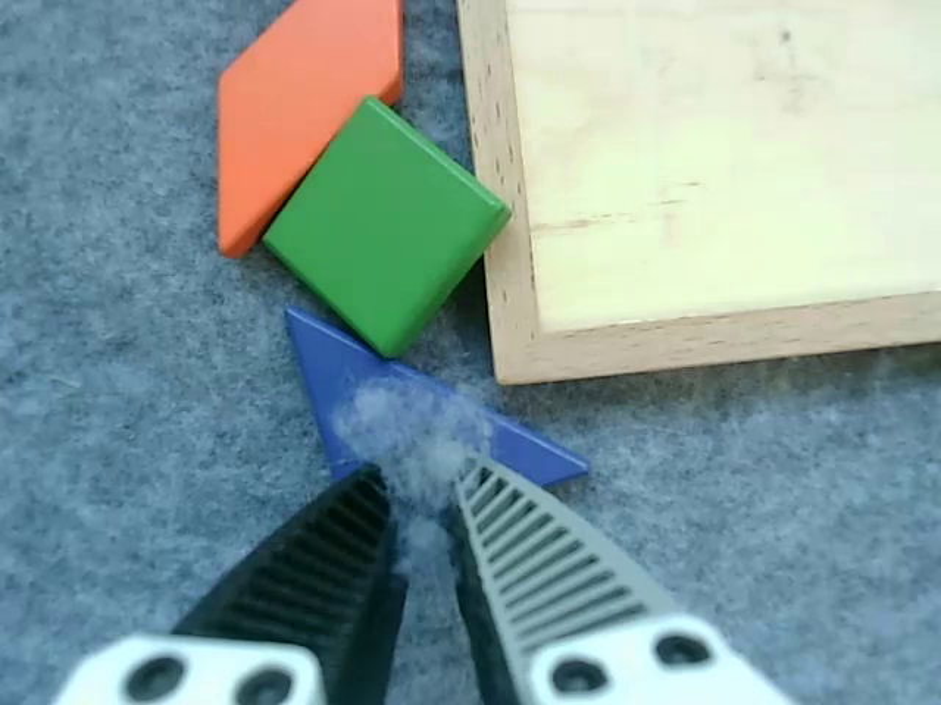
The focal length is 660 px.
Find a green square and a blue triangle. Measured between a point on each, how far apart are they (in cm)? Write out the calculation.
Green square: pixel (387, 223), depth ≈ 11.9 cm
Blue triangle: pixel (338, 363), depth ≈ 12.4 cm
Gap across the image ≈ 2.7 cm
Depth gap = 12.4 - 11.9 = 0.5 cm
Total distance = √(gap across the image² + depth gap²) = √(2.7² + 0.5²) = 2.7 cm
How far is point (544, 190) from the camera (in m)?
0.131
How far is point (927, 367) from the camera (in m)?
0.129
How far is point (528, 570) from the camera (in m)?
0.086
